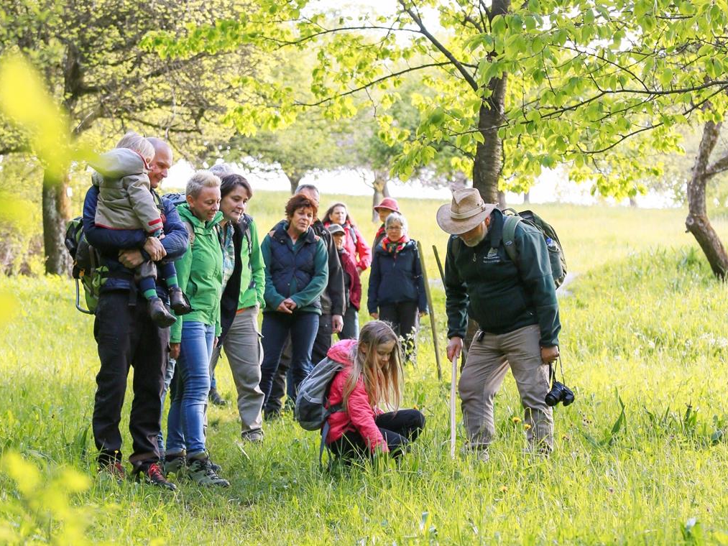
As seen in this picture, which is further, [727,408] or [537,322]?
[727,408]

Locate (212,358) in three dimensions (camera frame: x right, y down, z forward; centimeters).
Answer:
(-120, 67, 1314)

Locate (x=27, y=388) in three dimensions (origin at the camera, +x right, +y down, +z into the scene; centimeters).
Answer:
(-327, 112, 1615)

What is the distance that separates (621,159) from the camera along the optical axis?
2015 cm

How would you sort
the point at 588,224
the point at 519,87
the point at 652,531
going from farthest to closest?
the point at 588,224 > the point at 519,87 > the point at 652,531

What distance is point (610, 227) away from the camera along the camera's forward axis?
210 ft

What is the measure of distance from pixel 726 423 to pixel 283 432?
12.3ft

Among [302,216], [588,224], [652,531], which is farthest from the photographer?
[588,224]

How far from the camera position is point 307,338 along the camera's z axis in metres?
15.8

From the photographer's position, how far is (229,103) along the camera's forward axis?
2636 cm

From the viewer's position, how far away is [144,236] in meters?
10.1

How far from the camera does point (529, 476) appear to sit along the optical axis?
996 centimetres

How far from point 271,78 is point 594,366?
125 ft

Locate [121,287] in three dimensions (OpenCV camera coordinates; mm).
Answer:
(-1492, 91, 10247)

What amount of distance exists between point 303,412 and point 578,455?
180cm

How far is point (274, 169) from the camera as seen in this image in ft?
245

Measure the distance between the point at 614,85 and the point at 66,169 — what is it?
1001 cm

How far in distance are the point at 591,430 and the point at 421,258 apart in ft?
22.0

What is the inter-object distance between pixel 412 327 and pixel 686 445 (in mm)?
8587

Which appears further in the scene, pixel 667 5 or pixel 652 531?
pixel 667 5

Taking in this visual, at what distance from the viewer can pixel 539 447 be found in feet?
35.4

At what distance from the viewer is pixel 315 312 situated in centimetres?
1578

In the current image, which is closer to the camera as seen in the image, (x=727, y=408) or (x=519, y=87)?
(x=727, y=408)
